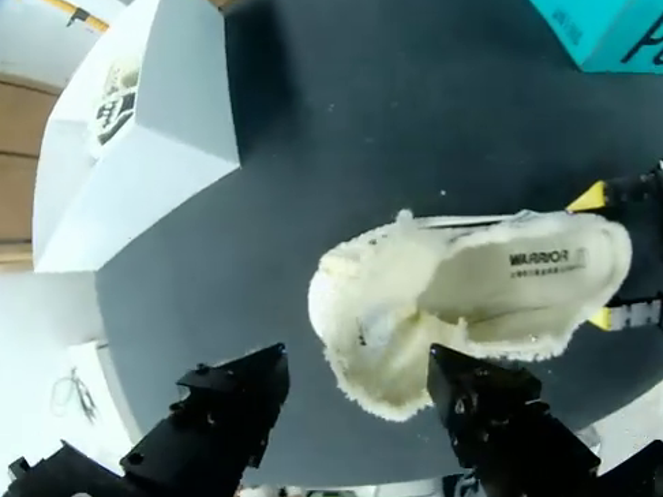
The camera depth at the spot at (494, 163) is 20.9 centimetres.
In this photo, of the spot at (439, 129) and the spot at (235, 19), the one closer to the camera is the spot at (439, 129).
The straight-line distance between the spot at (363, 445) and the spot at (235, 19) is 57.4 centimetres.
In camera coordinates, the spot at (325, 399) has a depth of 25.7 centimetres.
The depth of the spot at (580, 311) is 14.7 centimetres.
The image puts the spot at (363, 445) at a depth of 24.5 centimetres.
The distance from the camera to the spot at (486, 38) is 20.4 centimetres.
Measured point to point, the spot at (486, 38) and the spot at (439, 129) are 12.7 centimetres apart.
